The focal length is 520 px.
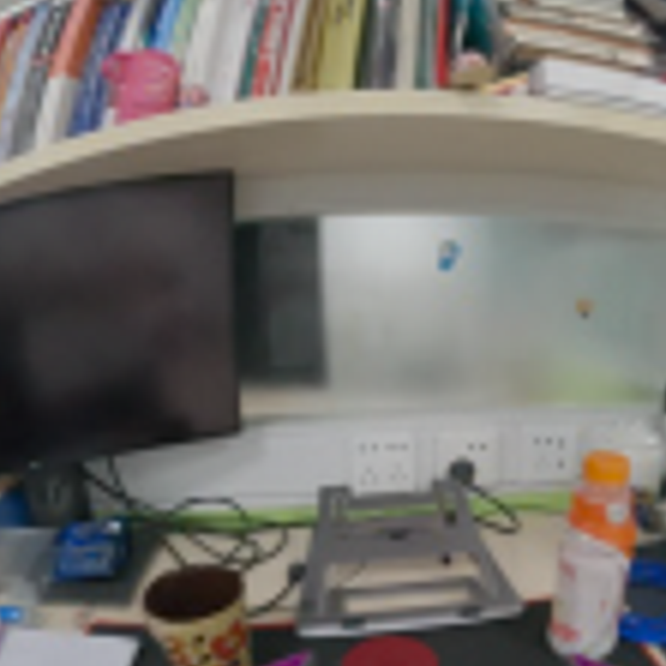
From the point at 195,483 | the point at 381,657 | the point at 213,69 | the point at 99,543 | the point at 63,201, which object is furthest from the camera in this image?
the point at 195,483

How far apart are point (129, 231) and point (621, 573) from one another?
0.607 metres

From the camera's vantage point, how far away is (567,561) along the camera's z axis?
36.5 centimetres

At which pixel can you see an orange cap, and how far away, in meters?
[609,471], 0.349 meters

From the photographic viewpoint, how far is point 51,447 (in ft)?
1.852

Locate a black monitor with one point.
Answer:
(45, 327)

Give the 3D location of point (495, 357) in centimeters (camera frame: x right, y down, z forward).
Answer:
(21.6, 2.8, 68.4)

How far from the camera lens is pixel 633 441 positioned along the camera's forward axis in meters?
0.563

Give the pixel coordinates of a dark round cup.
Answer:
[195, 615]

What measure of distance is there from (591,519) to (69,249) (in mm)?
599

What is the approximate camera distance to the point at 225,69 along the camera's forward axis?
0.480 m

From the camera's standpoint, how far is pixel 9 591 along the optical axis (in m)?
0.466

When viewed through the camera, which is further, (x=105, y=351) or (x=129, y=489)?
(x=129, y=489)

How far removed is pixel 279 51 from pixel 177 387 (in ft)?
1.278

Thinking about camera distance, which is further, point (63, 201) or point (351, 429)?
point (351, 429)

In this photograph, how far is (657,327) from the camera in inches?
26.11

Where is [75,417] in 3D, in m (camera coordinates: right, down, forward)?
(-0.315, 0.081, 0.573)

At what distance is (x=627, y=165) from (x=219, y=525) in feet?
2.275

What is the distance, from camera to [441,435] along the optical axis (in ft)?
2.156

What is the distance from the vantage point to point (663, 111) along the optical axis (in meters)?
0.393
